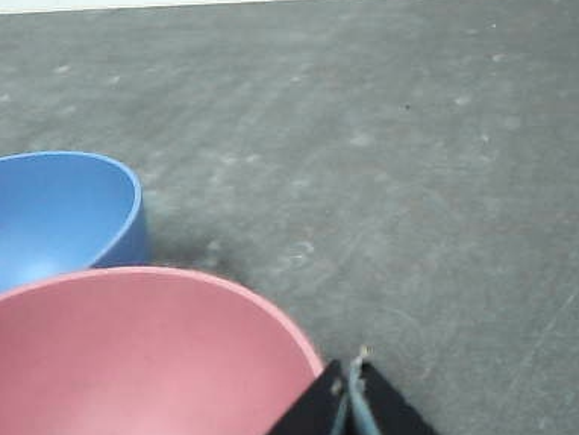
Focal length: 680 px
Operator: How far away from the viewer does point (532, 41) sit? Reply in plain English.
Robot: Roughly 57.8 centimetres.
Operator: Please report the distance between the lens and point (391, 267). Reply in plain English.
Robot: 34.9 centimetres from the camera.
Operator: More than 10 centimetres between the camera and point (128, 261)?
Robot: Yes.
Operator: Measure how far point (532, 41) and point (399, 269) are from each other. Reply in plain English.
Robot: roughly 32.8 centimetres
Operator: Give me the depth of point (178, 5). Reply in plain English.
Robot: Looks like 86.9 centimetres.
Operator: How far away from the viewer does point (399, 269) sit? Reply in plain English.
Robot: I'd estimate 34.7 centimetres.
